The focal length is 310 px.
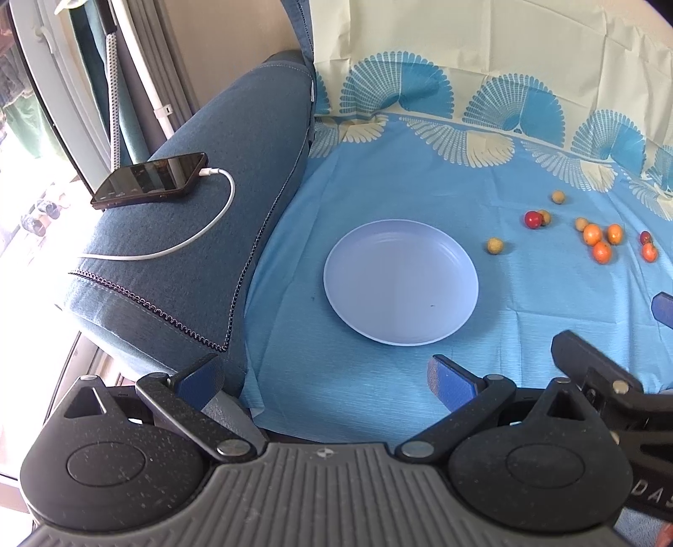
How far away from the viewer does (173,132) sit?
0.709m

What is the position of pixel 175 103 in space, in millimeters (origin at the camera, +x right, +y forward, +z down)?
(-475, 775, -554)

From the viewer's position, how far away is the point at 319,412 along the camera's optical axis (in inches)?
12.52

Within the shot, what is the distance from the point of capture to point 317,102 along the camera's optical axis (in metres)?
0.616

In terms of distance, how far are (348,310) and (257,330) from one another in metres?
0.117

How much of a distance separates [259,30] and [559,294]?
965mm

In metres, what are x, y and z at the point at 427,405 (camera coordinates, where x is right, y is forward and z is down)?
(0.107, 0.308, 0.135)

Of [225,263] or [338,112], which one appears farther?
[338,112]

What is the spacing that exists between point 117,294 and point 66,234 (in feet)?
5.255

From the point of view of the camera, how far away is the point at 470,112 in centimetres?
58.2

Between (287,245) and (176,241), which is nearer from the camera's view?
(176,241)

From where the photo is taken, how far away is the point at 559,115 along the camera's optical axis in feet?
1.676

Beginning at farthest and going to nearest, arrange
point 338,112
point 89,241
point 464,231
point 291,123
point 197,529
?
point 338,112
point 291,123
point 464,231
point 89,241
point 197,529

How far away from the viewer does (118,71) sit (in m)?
0.510

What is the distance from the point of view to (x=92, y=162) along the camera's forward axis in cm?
77.0

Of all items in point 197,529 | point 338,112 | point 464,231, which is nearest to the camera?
point 197,529

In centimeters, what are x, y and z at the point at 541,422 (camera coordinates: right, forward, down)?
(5.5, 6.0, 3.6)

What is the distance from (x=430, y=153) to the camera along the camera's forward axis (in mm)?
554

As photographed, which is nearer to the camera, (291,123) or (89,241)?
(89,241)

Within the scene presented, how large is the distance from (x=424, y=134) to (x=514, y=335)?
442mm

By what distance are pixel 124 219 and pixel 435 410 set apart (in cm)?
39.8

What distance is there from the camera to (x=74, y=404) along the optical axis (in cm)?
6.7

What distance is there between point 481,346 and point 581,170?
53.6 centimetres
